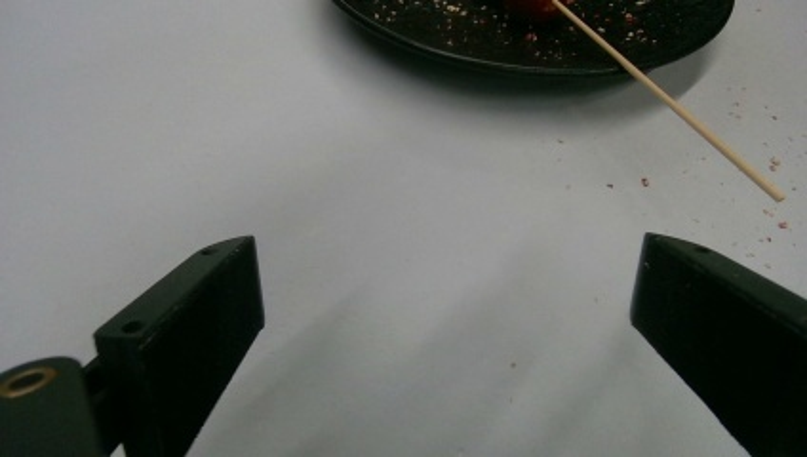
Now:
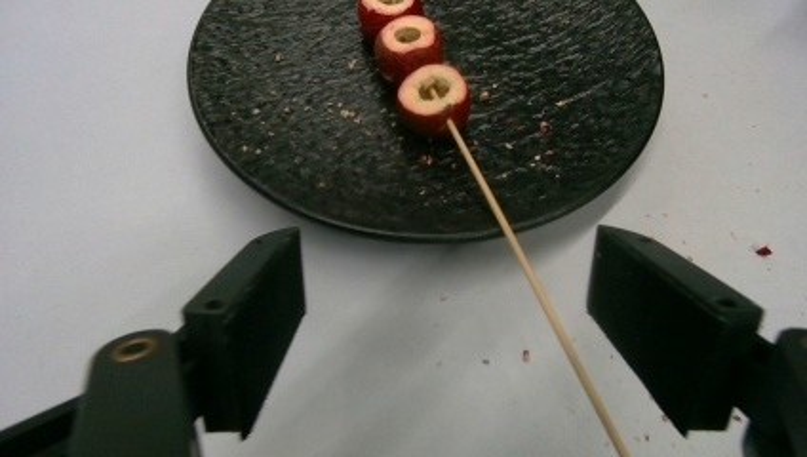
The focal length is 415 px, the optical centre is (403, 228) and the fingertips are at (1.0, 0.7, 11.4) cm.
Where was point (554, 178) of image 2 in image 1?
[652, 43]
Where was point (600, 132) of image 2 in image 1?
[683, 15]
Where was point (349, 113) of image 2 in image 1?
[454, 8]
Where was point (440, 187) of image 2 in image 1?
[551, 52]
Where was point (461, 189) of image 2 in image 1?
[571, 52]
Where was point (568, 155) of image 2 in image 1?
[658, 32]
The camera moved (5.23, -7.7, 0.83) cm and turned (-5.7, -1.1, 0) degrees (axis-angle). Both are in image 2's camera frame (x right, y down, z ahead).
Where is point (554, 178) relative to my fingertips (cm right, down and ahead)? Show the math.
Match in image 1: (652, 43)
Lens distortion: small
With the camera's turn undone = (652, 43) rotated by (5.7, 1.1, 0) degrees = (676, -12)
Shift in y = -12 − 178 = -190 px
Pixels from centre = -12 − 228 = -240 px
Depth = (focal length × move down − pixels from centre × move ahead) / shift = (415 × (-7.7) − (-240) × 0.83) / (-190) = (-3195.5 − (-199.2)) / (-190) = -2996.3 / (-190) = 15.8 cm
Right of the camera = (x − centre x) × depth / focal length = (554 − 403) × 15.8 / 415 = 5.7 cm
Down from the camera = (y − centre y) × depth / focal length = (178 − 228) × 15.8 / 415 = -1.9 cm
Offset = (right, down, depth) − fingertips = (5.7, -1.9, 15.8) − (1.0, 0.7, 11.4) = (4.7, -2.6, 4.4) cm
Is that point where the fingertips would close? no
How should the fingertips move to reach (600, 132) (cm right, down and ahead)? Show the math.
Match in image 1: (683, 15)
Lens distortion: small
With the camera's turn undone = (683, 15) rotated by (5.7, 1.1, 0) degrees = (712, -44)
Shift in y = -44 − 132 = -176 px
Pixels from centre = -44 − 228 = -272 px
Depth = (focal length × move down − pixels from centre × move ahead) / shift = (415 × (-7.7) − (-272) × 0.83) / (-176) = (-3195.5 − (-225.76)) / (-176) = -2969.74 / (-176) = 16.9 cm
Right of the camera = (x − centre x) × depth / focal length = (600 − 403) × 16.9 / 415 = 8.0 cm
Down from the camera = (y − centre y) × depth / focal length = (132 − 228) × 16.9 / 415 = -3.9 cm
Offset = (right, down, depth) − fingertips = (8.0, -3.9, 16.9) − (1.0, 0.7, 11.4) = (7.0, -4.6, 5.5) cm
Is that point where the fingertips would close? no
